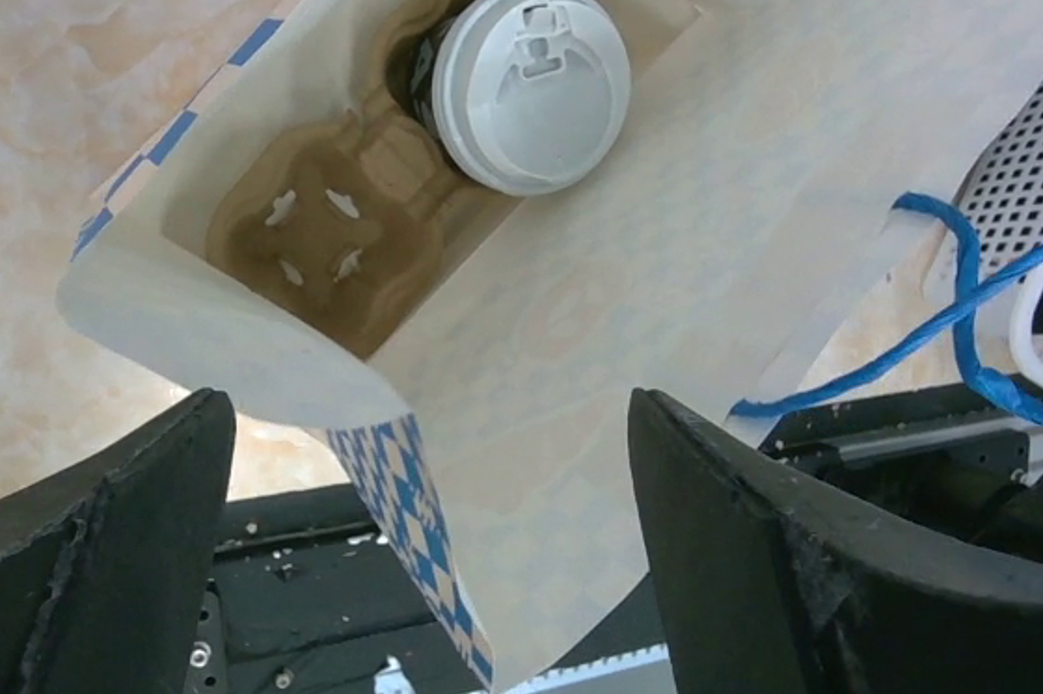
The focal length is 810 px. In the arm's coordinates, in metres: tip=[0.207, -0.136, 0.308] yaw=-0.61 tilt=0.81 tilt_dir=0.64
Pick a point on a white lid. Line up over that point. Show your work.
White lid: at (533, 56)
Going straight down, the gripper lands at: (260, 289)
Offset right in the picture ≈ 0.102 m
Offset up in the picture ≈ 0.102 m
Picture right, in the arm's axes = (cos(yaw), sin(yaw)) = (cos(-0.61), sin(-0.61)) = (0.820, -0.573)
Picture up, in the arm's axes = (-sin(yaw), cos(yaw)) = (0.573, 0.820)
Move = offset right · picture right + offset up · picture up = 0.102 · (0.820, -0.573) + 0.102 · (0.573, 0.820) = (0.142, 0.025) m
Goal = tip + move = (0.207, -0.136) + (0.142, 0.025) = (0.349, -0.111) m
Distance to move = √(0.142² + 0.025²) = 0.144 m
Lined up to begin with (within 0.02 m)? 0.144 ≥ 0.02, so no
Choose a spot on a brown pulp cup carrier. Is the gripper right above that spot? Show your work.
Brown pulp cup carrier: at (352, 214)
Going straight down, the gripper lands at: (260, 289)
Offset right in the picture ≈ 0.047 m
Offset up in the picture ≈ 0.037 m
Picture right, in the arm's axes = (cos(yaw), sin(yaw)) = (cos(-0.61), sin(-0.61)) = (0.820, -0.573)
Picture up, in the arm's axes = (-sin(yaw), cos(yaw)) = (0.573, 0.820)
Move = offset right · picture right + offset up · picture up = 0.047 · (0.820, -0.573) + 0.037 · (0.573, 0.820) = (0.060, 0.003) m
Goal = tip + move = (0.207, -0.136) + (0.060, 0.003) = (0.267, -0.133) m
Distance to move = √(0.060² + 0.003²) = 0.060 m
Lined up (within 0.02 m)? 0.060 ≥ 0.02, so no
